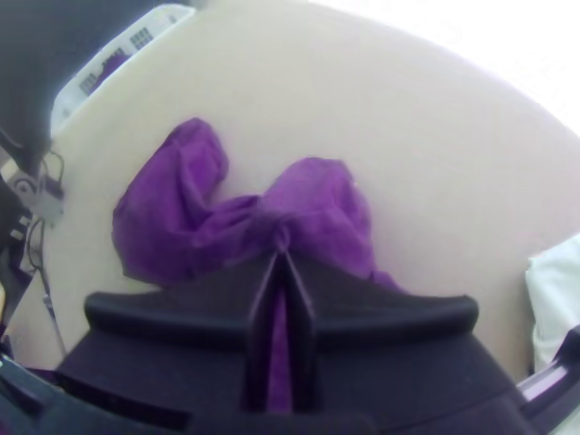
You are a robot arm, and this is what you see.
Question: between the surface at column 451, row 114 and the surface at column 67, row 76 which is further from camera
A: the surface at column 451, row 114
B: the surface at column 67, row 76
Answer: B

Question: Tell me which of the surface at column 392, row 109 and the surface at column 257, row 37 sits nearer to the lens.
A: the surface at column 392, row 109
B: the surface at column 257, row 37
Answer: A

Question: Am I right that the surface at column 213, row 60 is closer to the camera than the surface at column 140, row 259, or not?
A: Yes
B: No
Answer: B

Question: How much distance lies between the surface at column 451, row 114 and the surface at column 213, row 60, point to point?
A: 41.3cm
B: 75.8cm
Answer: A

Question: Guess how far the surface at column 397, row 213 is from the lens.
A: 12.6cm
B: 25.8cm
Answer: B

Question: How far apart, point to point, are the surface at column 140, row 259 and the surface at column 397, row 213?
A: 24.9cm
B: 11.4cm
Answer: A

